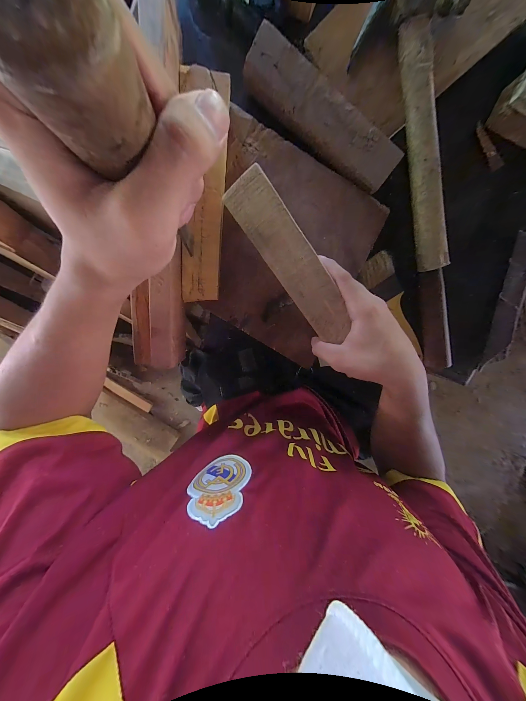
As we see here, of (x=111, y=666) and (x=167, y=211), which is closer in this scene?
(x=167, y=211)

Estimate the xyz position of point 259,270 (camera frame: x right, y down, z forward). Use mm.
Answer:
(-5, -102, 293)

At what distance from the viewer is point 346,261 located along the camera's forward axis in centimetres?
29.6

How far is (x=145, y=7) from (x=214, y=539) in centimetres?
42.6

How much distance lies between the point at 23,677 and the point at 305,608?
0.145 m

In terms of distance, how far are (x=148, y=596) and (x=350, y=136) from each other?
1.415 feet

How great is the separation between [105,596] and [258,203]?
0.317 m

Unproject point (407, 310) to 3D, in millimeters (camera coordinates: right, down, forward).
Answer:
(219, -61, 346)

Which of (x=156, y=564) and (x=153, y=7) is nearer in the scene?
(x=156, y=564)

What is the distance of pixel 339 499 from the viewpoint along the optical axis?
20.7 centimetres

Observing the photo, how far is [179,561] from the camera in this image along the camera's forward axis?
0.495 ft

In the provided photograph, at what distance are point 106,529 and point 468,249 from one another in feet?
1.809

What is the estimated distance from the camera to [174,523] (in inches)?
6.81

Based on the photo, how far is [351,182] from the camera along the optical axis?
270 mm

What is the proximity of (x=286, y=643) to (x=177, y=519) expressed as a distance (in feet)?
0.323

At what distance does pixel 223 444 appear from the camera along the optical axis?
266mm

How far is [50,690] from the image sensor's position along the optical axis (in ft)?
0.361

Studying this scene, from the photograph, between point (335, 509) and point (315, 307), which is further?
point (315, 307)

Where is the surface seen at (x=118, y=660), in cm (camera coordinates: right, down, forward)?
(-7.5, 16.0, 11.8)

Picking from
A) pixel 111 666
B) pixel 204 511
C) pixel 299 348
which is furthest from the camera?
pixel 299 348

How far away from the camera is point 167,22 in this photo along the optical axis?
0.200 meters

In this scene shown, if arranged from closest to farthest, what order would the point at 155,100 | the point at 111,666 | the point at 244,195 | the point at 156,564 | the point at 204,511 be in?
the point at 155,100, the point at 111,666, the point at 156,564, the point at 204,511, the point at 244,195

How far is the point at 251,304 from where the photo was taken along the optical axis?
302mm
